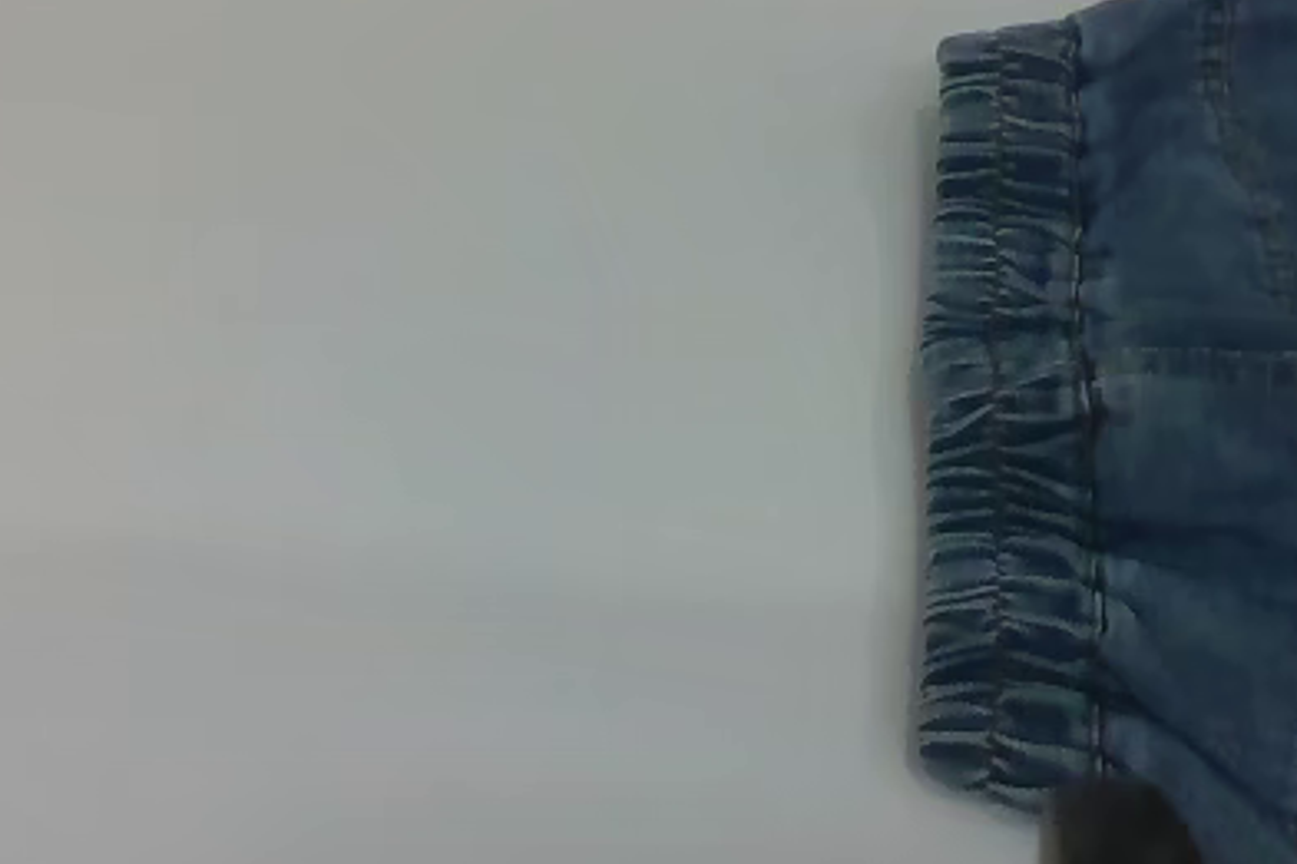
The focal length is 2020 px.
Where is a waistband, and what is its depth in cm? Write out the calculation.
Location: (1004, 422)
Edges: (928, 412), (1096, 412)
Apparent size = 1096 - 928 = 168 px
Real size ≈ 4.3 cm
Distance from the camera = focal length · real size / apparent size = 2020 · 4.3 / 168 = 51.7 cm
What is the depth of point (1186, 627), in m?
0.494
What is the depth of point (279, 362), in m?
0.544
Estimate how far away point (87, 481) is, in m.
0.518
